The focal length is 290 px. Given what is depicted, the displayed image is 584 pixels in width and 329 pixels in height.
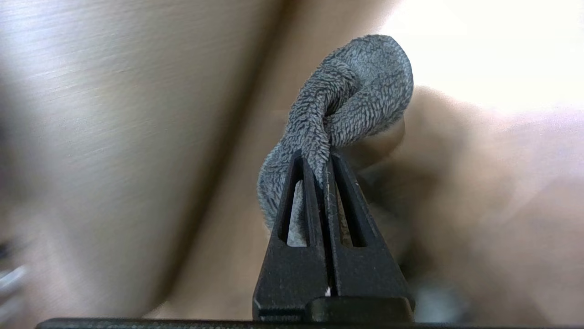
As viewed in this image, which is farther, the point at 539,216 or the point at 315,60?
the point at 315,60

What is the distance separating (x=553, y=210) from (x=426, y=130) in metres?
0.074

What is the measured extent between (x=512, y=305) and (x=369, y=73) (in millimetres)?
147

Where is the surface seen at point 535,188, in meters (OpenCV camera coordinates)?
(0.126, 0.011, 0.151)

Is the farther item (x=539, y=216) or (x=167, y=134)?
(x=167, y=134)

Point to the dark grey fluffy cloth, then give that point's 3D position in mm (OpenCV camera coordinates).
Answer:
(361,92), at (29, -31, 124)

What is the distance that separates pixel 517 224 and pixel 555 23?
0.101m

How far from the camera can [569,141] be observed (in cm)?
14.2

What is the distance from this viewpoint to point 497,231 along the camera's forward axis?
0.531ft

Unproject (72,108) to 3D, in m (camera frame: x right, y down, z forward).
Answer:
(-0.123, -0.032, 0.163)

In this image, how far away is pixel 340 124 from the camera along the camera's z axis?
119 mm

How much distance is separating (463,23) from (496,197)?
3.87 inches

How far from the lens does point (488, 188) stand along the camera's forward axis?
0.165m

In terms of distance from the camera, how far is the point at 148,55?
16.1cm

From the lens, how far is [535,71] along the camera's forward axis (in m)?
0.148

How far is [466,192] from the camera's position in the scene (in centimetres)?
17.4

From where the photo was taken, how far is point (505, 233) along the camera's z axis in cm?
16.0

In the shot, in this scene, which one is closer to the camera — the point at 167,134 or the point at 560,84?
the point at 560,84
